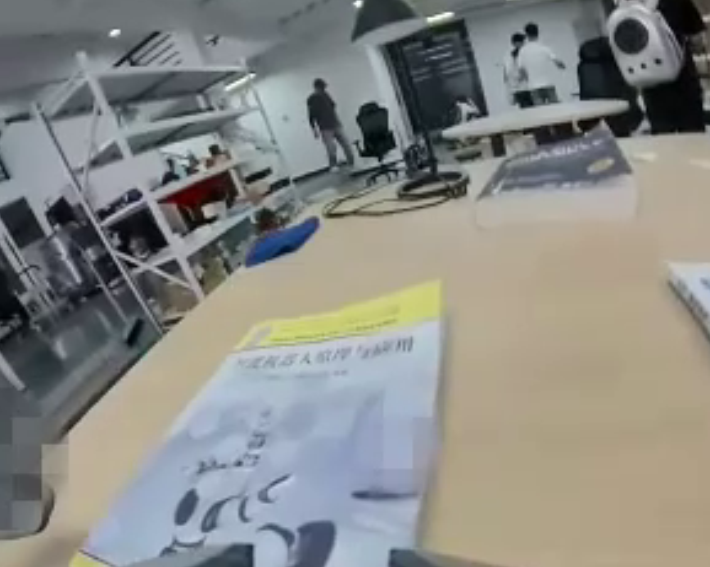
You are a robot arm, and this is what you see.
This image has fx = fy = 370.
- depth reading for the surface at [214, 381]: 10.8 inches
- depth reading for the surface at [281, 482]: 6.3 inches
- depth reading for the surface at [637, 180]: 18.7 inches
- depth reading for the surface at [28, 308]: 169.9 inches
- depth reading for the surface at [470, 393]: 8.0 inches
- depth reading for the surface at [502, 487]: 5.6 inches
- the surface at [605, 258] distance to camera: 11.8 inches
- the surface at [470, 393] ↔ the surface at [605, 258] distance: 7.7 inches
